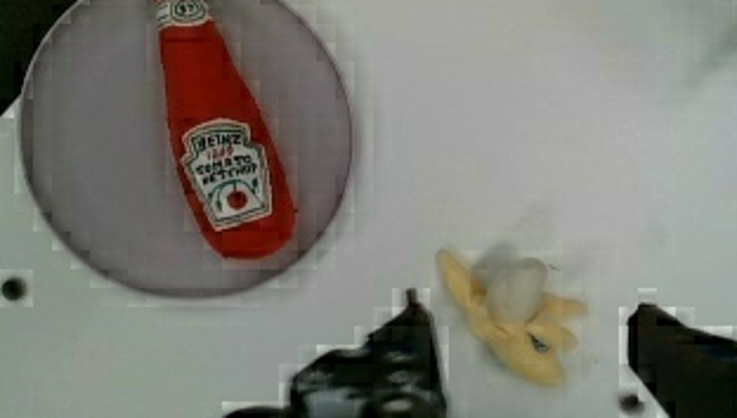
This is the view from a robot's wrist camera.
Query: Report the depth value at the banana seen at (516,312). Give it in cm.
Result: It's 54.1 cm away.
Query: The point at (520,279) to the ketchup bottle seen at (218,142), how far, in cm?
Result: About 24.1 cm.
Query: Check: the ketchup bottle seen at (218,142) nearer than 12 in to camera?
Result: no
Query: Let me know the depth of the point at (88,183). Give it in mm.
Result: The depth is 536 mm.
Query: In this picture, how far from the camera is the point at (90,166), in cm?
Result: The point at (90,166) sits about 53.7 cm away.
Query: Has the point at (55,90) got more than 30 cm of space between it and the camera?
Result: yes
